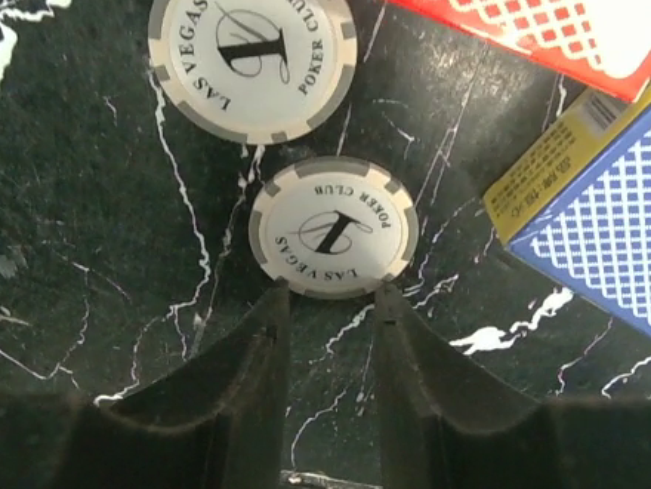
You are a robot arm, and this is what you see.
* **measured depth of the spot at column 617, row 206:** 0.11 meters.
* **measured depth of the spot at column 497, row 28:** 0.09 meters.
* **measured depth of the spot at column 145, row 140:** 0.13 meters.
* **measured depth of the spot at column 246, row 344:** 0.10 meters.
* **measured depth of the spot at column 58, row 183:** 0.13 meters.
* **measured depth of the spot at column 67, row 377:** 0.17 meters.
